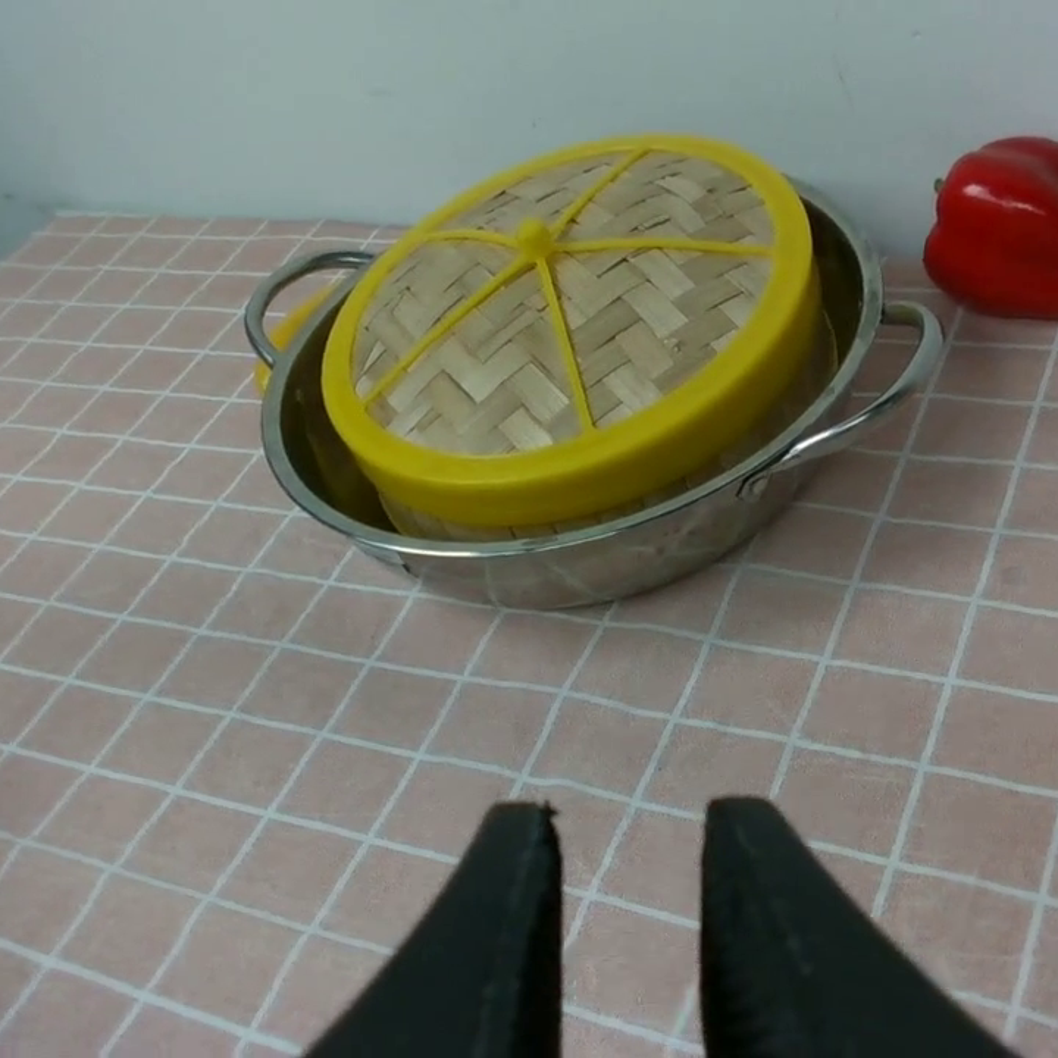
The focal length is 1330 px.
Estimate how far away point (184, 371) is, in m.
0.79
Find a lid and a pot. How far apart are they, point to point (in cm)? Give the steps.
Lid: pixel (575, 328), depth ~ 53.9 cm
Pot: pixel (582, 567), depth ~ 51.8 cm
Offset in the image plane ~ 9.7 cm
Depth offset = 53.9 - 51.8 = 2.1 cm
Total distance = sqrt(offset in the image plane**2 + depth offset**2) = sqrt(9.7**2 + 2.1**2) = 9.9 cm
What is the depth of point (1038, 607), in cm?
50.7
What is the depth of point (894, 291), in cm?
66.7
